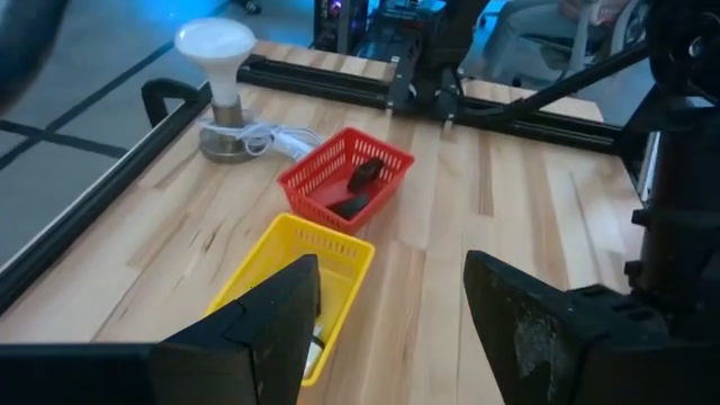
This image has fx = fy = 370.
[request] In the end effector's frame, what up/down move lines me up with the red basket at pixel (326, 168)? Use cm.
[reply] 6.9 cm down
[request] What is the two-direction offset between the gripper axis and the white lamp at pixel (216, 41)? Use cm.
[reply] 18.6 cm left / 9.3 cm up
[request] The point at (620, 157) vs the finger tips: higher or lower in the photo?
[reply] higher
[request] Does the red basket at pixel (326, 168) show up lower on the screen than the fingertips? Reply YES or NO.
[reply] NO
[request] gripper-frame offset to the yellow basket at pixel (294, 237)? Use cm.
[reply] 8.8 cm left / 11.8 cm down / 27.6 cm forward
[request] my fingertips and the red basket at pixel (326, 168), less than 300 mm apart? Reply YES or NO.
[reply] NO
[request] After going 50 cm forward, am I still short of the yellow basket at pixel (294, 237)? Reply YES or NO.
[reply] NO
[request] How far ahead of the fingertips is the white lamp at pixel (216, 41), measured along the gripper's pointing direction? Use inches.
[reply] ~14.9 in
